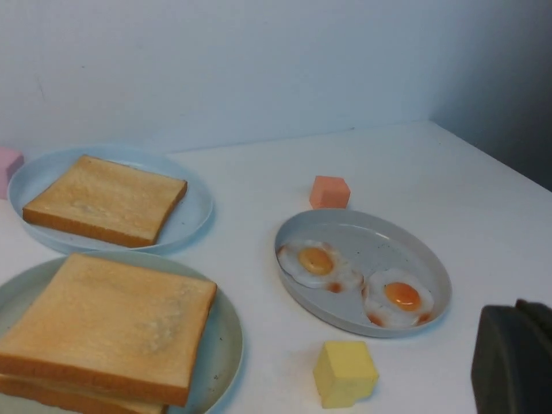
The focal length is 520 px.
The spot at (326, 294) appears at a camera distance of 0.48 m.
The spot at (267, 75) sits 0.67 m from the camera.
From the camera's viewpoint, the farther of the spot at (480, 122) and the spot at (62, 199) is the spot at (480, 122).
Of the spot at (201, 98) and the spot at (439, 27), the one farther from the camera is the spot at (439, 27).
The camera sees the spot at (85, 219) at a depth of 0.47 m.
